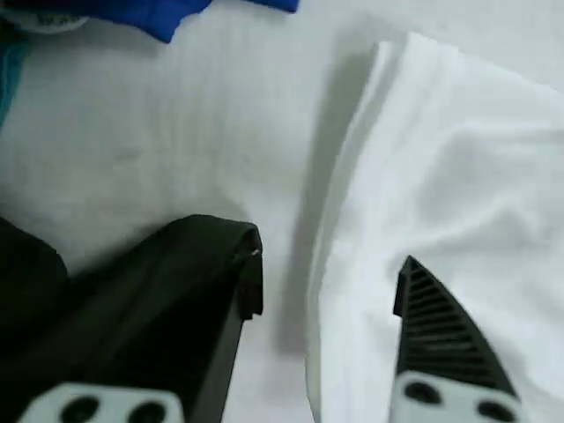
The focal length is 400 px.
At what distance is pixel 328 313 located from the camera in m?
0.16

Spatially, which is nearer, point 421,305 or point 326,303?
point 421,305

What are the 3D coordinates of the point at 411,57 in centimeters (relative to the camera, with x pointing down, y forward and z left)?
(-5.4, 13.9, -4.5)

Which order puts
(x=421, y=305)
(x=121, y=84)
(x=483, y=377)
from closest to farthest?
(x=483, y=377) < (x=421, y=305) < (x=121, y=84)

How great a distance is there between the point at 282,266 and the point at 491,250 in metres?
0.08

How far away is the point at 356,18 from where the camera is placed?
13.8 centimetres

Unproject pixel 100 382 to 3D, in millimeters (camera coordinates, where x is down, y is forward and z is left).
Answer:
(33, 77, 35)

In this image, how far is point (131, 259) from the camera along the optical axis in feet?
0.44

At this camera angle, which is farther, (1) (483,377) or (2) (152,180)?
(2) (152,180)

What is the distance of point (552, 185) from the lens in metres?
0.15

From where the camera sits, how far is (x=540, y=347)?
0.17 meters

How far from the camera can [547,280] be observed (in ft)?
0.52

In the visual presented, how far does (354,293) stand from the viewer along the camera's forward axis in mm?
158

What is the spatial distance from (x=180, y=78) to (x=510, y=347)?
0.17 m

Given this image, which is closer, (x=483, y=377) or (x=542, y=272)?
(x=483, y=377)

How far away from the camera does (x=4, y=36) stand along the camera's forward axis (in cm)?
13.2

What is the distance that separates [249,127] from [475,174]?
8.6cm

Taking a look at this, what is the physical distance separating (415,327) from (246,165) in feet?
0.27

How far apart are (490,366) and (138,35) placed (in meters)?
0.14

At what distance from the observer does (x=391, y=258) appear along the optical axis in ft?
0.51

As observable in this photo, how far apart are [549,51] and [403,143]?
60mm

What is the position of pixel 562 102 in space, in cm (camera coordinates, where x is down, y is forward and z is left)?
(-4.0, 14.4, -10.2)

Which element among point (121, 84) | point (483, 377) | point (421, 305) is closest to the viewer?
point (483, 377)
